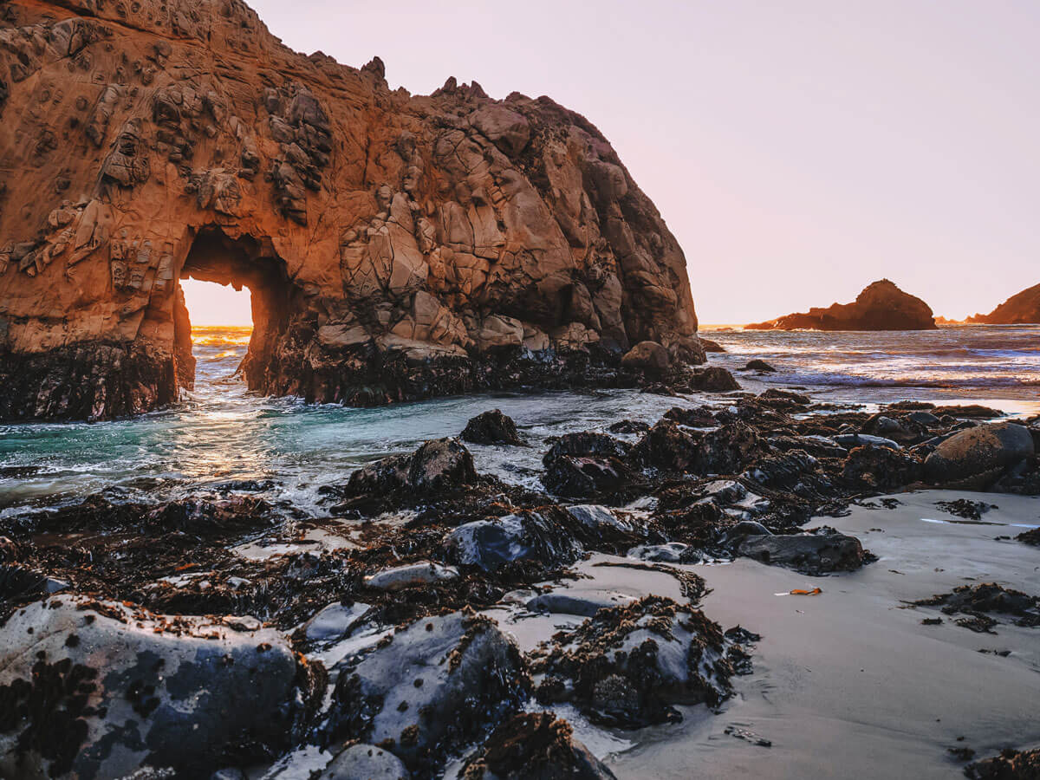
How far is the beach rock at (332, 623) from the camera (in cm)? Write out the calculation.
Endpoints: (306, 639), (369, 604)
Physical size ≈ 37.5 cm
Size in pixels = √((369 − 306)² + (639 − 604)²) = 72 px
Focal length ≈ 530 px
Distance from the camera = focal length × physical size / size in pixels = 530 × 37.5 / 72 = 276.0 cm
